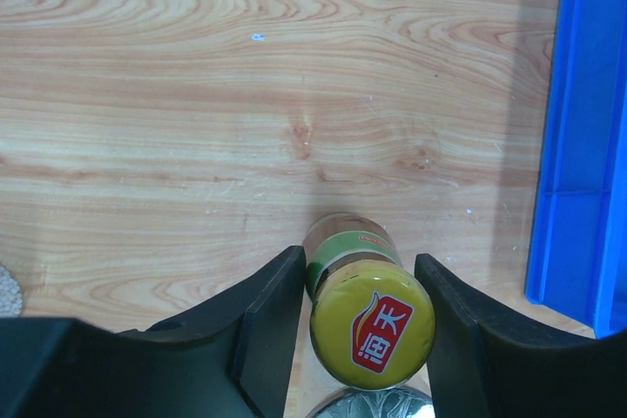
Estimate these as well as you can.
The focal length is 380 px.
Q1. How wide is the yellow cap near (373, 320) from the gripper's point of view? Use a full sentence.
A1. The real width of the yellow cap near (373, 320) is roughly 34 mm.

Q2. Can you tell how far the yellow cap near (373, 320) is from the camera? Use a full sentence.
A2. The distance between the lens and the yellow cap near (373, 320) is 101 mm.

